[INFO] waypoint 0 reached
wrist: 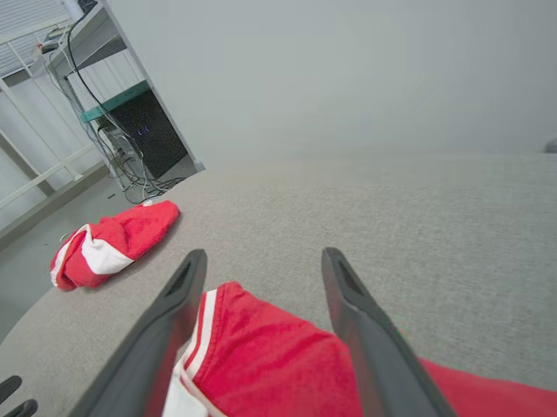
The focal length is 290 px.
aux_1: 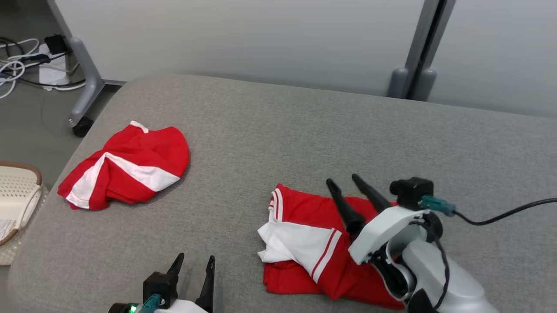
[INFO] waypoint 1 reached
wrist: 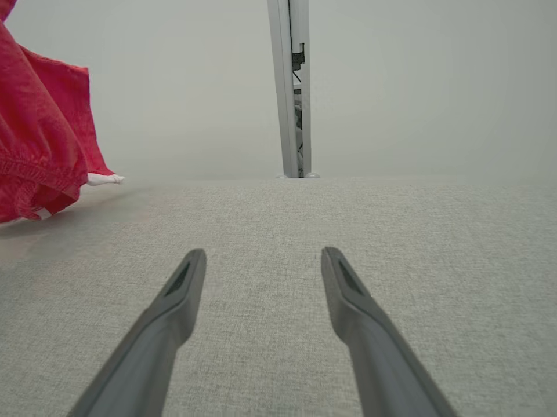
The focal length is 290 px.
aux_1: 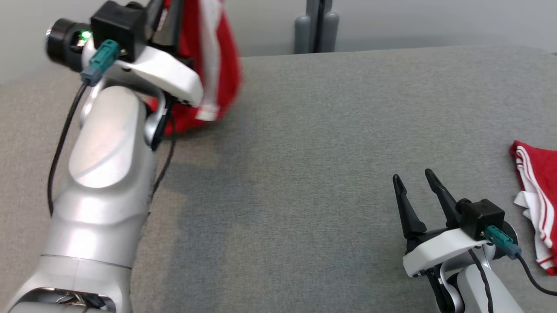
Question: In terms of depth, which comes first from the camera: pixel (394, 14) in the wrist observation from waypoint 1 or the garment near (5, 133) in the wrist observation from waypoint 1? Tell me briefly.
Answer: I'd say the garment near (5, 133) in the wrist observation from waypoint 1.

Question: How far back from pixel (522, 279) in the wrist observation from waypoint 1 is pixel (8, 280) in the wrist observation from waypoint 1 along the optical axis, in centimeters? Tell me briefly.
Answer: That's about 3.2 centimetres.

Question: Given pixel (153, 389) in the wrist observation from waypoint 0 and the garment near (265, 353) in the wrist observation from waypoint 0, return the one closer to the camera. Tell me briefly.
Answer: Looks like pixel (153, 389) in the wrist observation from waypoint 0.

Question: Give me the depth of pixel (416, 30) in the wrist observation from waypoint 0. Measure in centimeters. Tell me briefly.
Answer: That's 49.8 centimetres.

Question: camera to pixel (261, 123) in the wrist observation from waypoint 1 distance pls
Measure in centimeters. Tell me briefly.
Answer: The depth is 64.0 centimetres.

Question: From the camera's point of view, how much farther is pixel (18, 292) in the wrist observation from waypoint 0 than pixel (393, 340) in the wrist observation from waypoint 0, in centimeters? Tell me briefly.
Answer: Estimated 106.9 centimetres.

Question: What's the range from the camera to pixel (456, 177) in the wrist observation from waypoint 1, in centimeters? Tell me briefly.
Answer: The camera is 36.6 centimetres from pixel (456, 177) in the wrist observation from waypoint 1.

